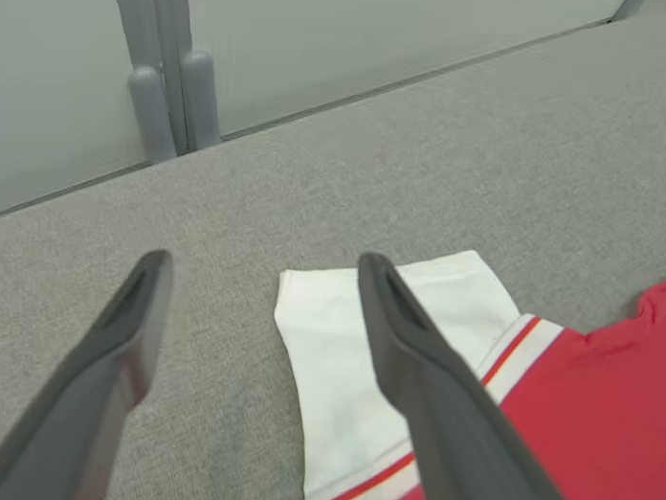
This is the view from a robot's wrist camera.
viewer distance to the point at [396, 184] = 32 cm.
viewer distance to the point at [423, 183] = 33 cm.
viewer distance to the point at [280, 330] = 25 cm.
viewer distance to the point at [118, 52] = 49 cm.
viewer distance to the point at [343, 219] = 30 cm.
